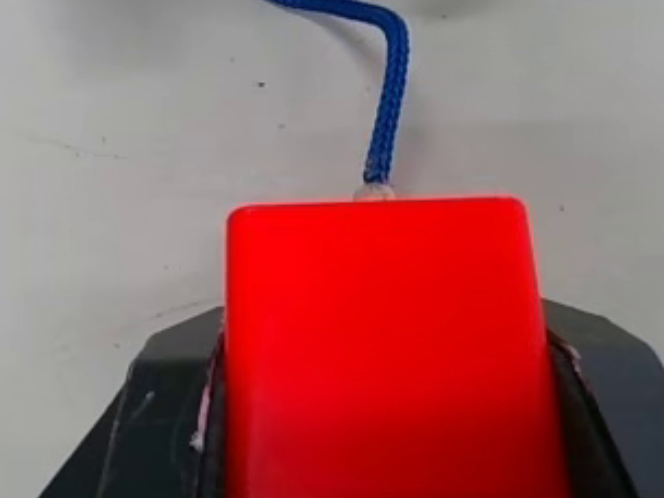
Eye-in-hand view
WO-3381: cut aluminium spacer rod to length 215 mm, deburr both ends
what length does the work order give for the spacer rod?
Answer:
215 mm
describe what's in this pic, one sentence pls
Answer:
A glossy red block sits between dark gripper fingers, with a blue cord running up from behind its top edge over a pale, marked surface.
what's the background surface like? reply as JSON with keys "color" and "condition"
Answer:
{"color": "off-white", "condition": "scuffed, with small dark specks"}
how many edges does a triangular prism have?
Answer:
9 edges
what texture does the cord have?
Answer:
braided
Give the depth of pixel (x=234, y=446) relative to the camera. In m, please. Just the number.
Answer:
0.074
